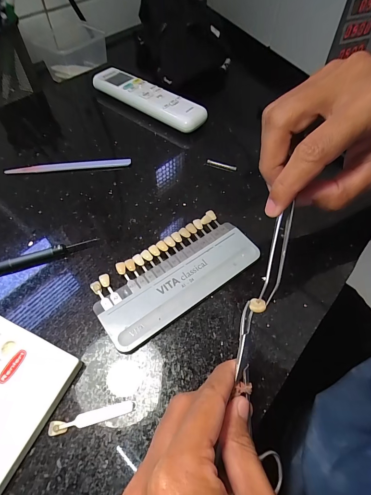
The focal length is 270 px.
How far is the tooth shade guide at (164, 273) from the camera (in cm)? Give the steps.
Edge pixels: (101, 325), (236, 227)
True size parallel to the image plane ≈ 14.6 cm
Size in the image = √((236 − 101)² + (325 − 227)²) = 167 px
Distance from the camera = focal length × true size ÷ size in the image = 270 × 14.6 ÷ 167 = 23.6 cm
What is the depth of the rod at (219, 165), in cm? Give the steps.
Edge pixels: (206, 161), (236, 170)
True size parallel to the image plane ≈ 3.7 cm
Size in the image = √((236 − 206)² + (170 − 161)²) = 31 px
Distance from the camera = focal length × true size ÷ size in the image = 270 × 3.7 ÷ 31 = 32.2 cm
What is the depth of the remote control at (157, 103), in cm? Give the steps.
Edge pixels: (98, 72), (202, 125)
True size parallel to the image plane ≈ 16.2 cm
Size in the image = √((202 − 98)² + (125 − 72)²) = 117 px
Distance from the camera = focal length × true size ÷ size in the image = 270 × 16.2 ÷ 117 = 37.4 cm
